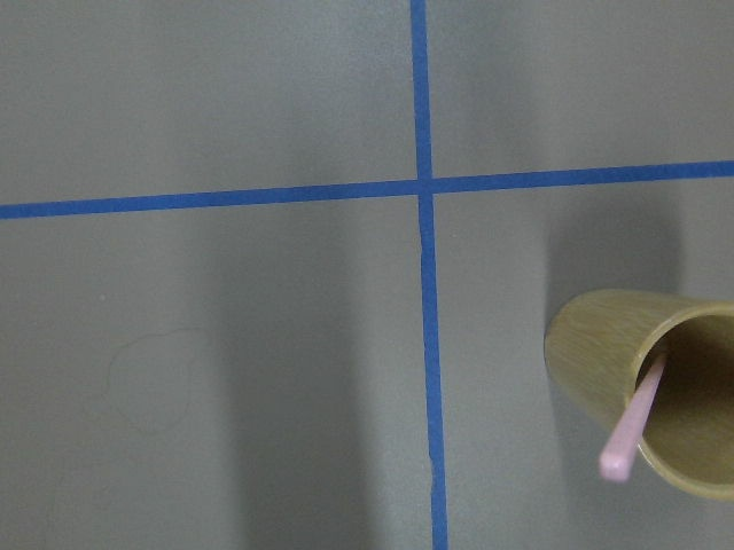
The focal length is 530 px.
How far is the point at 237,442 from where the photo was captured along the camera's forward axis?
0.364 m

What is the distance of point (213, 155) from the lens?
1.189ft

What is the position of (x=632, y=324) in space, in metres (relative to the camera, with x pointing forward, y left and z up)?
(0.239, -0.119, -0.023)

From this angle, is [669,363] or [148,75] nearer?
[669,363]

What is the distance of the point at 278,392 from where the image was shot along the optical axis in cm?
36.1

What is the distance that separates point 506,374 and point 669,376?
9.8 cm

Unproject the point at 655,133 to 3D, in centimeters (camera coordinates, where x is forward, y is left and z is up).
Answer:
(33.7, -18.3, 8.9)

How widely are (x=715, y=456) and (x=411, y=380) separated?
6.75 inches

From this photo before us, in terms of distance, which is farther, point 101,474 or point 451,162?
point 101,474

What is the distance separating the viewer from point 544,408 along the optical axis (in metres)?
0.346

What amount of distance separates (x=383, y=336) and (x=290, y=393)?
7.5 cm

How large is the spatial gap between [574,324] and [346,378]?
0.148m

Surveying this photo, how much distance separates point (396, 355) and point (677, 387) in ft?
0.558

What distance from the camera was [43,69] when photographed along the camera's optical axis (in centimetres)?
37.2

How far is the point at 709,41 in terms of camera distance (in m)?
0.334

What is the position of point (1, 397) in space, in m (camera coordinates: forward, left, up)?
(0.378, 0.263, -0.089)

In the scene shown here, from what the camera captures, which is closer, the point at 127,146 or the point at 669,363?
the point at 669,363

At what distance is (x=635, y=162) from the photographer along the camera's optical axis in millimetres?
338

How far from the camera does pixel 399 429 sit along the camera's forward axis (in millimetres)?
354

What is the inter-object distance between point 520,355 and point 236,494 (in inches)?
8.44

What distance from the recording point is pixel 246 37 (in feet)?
1.178
